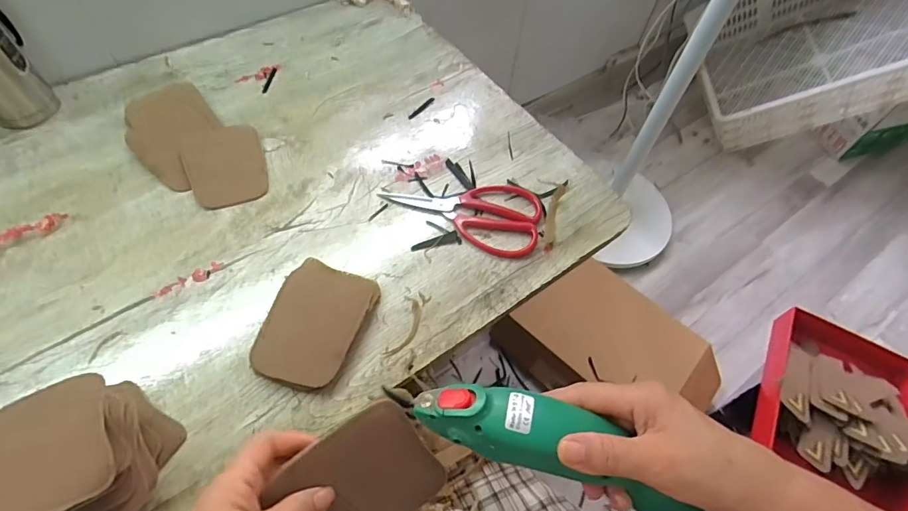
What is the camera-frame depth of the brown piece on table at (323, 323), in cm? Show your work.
Opposite edges: (342, 271), (286, 383)
Actual span across the line of sight ≈ 12.3 cm
Apparent span = sqrt((342 - 286)^2 + (383 - 271)^2) = 125 px
Focal length ≈ 470 px
Distance = focal length * actual span / apparent span = 470 * 12.3 / 125 = 46.2 cm
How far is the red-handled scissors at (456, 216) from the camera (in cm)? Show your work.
Opposite edges: (381, 198), (540, 198)
Actual span across the line of sight ≈ 19.0 cm
Apparent span = 540 - 381 = 159 px
Distance = focal length * actual span / apparent span = 470 * 19.0 / 159 = 56.2 cm
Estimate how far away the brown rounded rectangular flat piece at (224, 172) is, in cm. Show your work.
Opposite edges: (186, 175), (264, 156)
Actual span across the line of sight ≈ 9.8 cm
Apparent span = sqrt((264 - 186)^2 + (175 - 156)^2) = 80 px
Distance = focal length * actual span / apparent span = 470 * 9.8 / 80 = 57.6 cm
